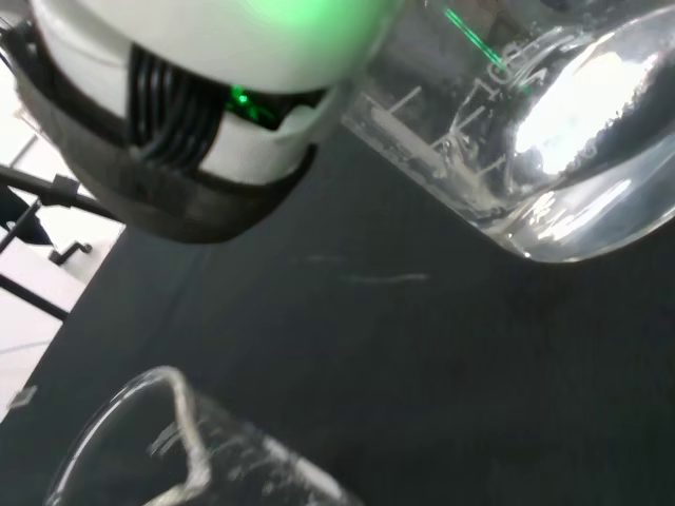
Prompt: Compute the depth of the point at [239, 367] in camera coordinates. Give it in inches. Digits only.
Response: 15.5

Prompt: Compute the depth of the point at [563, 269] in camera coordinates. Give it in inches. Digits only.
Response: 10.7

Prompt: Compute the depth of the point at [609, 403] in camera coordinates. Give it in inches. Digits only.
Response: 8.6

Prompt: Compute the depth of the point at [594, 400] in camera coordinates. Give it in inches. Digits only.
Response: 8.8

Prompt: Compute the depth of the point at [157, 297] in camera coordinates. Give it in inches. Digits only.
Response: 21.9

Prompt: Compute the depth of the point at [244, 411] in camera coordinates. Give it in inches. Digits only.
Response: 14.2

